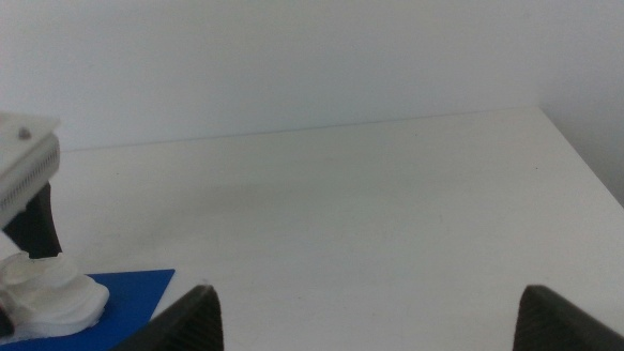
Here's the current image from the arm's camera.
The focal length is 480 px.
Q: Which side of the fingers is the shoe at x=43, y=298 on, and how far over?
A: Left by 8.6in.
